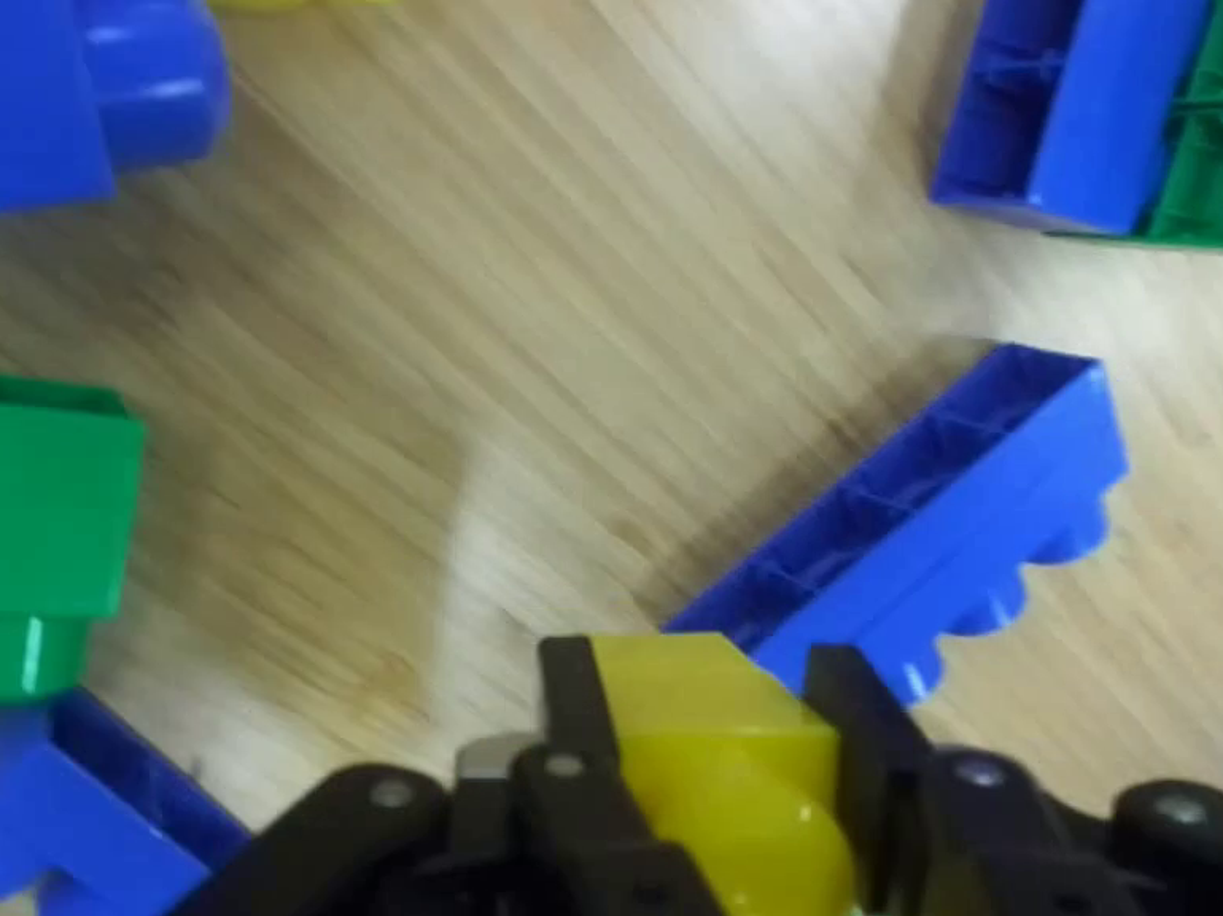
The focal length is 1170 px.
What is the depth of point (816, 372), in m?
0.296
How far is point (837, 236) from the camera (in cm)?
28.5
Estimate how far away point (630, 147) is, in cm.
25.5
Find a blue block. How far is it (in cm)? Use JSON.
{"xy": [1053, 161], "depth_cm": 26.7}
